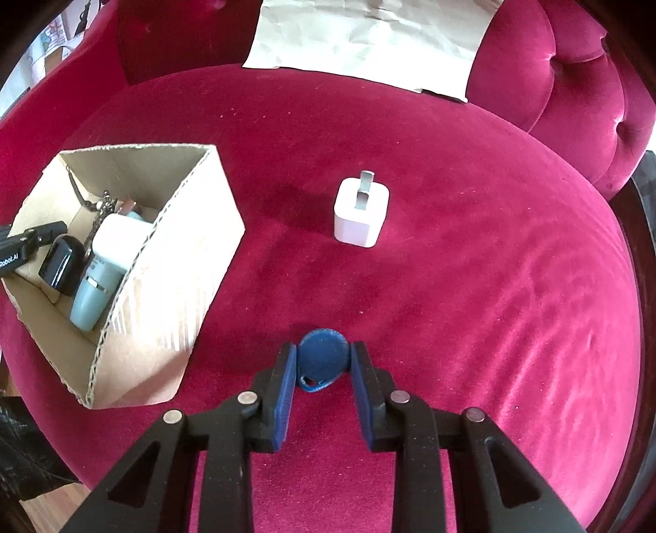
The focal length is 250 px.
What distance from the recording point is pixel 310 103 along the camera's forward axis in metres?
0.20

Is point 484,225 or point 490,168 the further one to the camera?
point 490,168

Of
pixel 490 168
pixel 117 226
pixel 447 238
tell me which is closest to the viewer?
pixel 117 226

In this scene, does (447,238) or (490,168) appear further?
(490,168)

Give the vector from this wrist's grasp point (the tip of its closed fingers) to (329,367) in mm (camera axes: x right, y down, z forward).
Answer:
(1, 2, -18)

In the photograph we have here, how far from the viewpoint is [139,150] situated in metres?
0.09

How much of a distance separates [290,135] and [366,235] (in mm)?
119

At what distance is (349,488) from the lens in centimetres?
10.2

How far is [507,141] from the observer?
7.86 inches

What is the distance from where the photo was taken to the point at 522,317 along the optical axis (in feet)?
0.44

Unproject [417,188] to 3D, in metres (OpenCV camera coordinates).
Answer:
(0.067, -0.069, 0.165)

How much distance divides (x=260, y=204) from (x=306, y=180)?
36 mm

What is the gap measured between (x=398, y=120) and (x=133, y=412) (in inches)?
12.22

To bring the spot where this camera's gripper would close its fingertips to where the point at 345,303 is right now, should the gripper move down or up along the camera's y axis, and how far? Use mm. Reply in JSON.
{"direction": "up", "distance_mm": 26}

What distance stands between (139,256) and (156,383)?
0.202ft

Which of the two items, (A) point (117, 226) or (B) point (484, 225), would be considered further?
(B) point (484, 225)

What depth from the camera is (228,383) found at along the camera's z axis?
0.12 metres

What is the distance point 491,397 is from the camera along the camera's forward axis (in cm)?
11.9

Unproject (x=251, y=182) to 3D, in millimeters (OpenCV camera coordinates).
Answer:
(-52, -72, 163)

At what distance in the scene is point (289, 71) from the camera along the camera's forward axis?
0.23 meters

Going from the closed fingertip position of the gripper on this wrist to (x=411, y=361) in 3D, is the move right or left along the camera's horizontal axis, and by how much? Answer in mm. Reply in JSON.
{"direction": "right", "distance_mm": 46}

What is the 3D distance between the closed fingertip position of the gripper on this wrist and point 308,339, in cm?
2.0

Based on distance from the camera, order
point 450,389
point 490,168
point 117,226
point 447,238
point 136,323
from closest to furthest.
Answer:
point 136,323 → point 117,226 → point 450,389 → point 447,238 → point 490,168

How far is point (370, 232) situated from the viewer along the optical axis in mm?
131

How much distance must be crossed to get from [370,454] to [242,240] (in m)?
0.14

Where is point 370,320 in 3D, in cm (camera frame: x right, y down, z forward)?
(2.5, 1.9, 13.4)

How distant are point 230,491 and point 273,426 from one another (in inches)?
1.08
